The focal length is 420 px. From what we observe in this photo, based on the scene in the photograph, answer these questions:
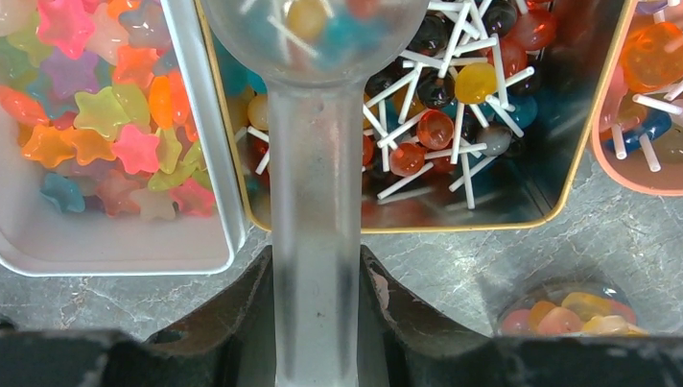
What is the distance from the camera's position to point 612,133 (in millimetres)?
150

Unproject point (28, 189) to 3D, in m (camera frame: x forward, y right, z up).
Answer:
(0.169, -0.133, 0.002)

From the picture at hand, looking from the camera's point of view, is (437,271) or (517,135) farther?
(437,271)

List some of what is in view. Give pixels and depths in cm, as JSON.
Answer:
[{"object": "scoop", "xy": [316, 210], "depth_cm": 10.9}, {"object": "box", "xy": [101, 248], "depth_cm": 16.9}]

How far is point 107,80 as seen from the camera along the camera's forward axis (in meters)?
0.156

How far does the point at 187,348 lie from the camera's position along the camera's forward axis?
0.061m

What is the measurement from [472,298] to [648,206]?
3.97 inches

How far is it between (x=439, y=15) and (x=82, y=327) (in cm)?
30.1

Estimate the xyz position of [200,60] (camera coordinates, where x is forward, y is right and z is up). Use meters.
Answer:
(0.115, -0.039, 0.037)

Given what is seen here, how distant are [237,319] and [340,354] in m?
0.047

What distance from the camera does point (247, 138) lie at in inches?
6.30

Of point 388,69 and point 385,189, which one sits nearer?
point 388,69

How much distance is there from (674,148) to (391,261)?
0.134 m

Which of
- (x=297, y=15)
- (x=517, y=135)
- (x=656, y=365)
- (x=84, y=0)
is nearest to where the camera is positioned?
(x=656, y=365)

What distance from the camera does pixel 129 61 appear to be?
0.152 m

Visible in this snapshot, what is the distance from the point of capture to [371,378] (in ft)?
0.269

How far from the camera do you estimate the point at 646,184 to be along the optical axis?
150mm

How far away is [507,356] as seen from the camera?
3.4cm
